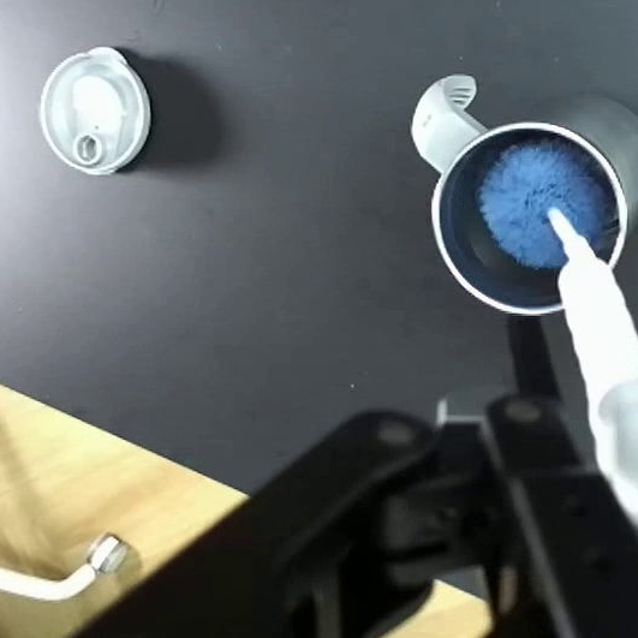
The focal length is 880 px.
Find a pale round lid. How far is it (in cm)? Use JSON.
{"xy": [96, 111], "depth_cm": 66.7}
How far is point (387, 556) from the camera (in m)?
0.119
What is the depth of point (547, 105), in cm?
60.0
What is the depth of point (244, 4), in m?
0.635
